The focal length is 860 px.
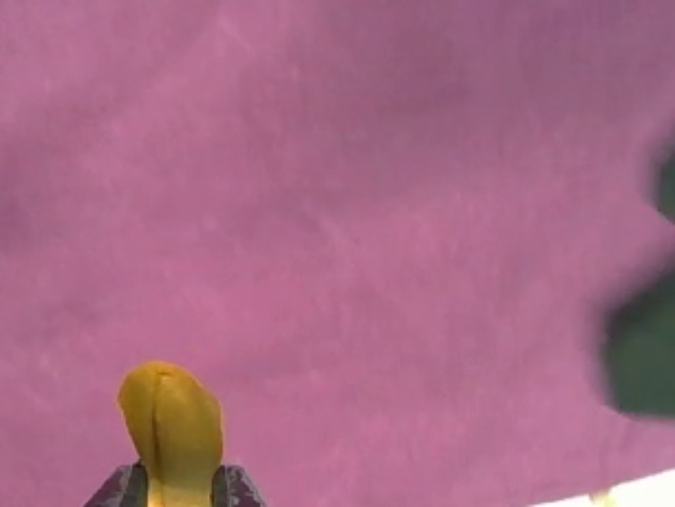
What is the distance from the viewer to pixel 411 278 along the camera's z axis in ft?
0.777

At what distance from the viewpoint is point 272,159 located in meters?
0.213

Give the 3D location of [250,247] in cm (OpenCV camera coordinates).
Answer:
(-2.3, -0.1, 22.2)

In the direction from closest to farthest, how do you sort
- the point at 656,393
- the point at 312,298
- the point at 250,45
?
the point at 656,393 < the point at 250,45 < the point at 312,298

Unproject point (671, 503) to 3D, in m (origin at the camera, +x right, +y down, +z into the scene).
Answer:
(0.115, 0.087, 0.305)

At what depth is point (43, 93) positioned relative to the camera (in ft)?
0.631

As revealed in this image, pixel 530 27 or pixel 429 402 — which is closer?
pixel 530 27

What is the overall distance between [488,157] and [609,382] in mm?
125

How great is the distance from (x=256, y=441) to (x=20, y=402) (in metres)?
0.069

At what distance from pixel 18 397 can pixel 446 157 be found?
0.423ft

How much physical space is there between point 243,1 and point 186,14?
0.013 meters

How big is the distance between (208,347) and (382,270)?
2.01 inches

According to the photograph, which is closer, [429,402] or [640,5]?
[640,5]

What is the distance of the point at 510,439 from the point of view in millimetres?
268

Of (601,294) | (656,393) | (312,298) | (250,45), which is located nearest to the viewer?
(656,393)

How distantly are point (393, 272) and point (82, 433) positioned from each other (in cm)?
9.7

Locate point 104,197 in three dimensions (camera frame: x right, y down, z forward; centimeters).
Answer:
(-5.7, -1.4, 20.6)

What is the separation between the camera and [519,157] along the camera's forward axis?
0.230 m

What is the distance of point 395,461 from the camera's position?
26.2 cm

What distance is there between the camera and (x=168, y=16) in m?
0.193

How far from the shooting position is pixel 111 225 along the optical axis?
0.687 ft

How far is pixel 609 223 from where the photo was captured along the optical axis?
244 mm
